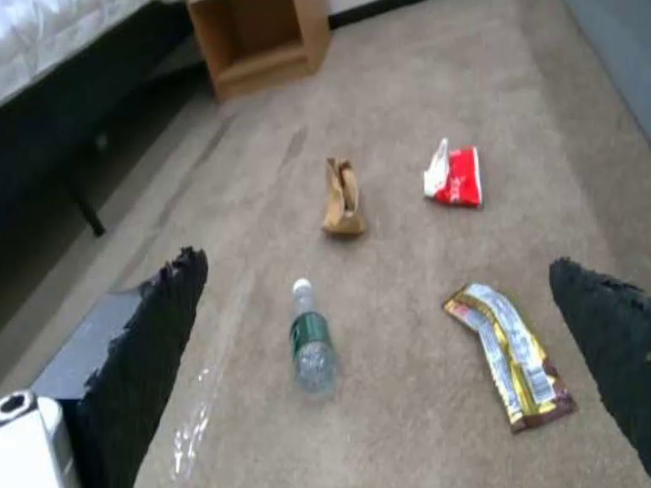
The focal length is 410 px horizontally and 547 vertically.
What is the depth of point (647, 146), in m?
0.71
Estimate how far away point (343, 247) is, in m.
0.79
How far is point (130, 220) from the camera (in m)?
1.15
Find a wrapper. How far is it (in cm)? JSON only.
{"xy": [510, 353], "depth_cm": 50.9}
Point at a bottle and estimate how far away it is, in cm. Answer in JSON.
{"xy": [312, 345], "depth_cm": 56.1}
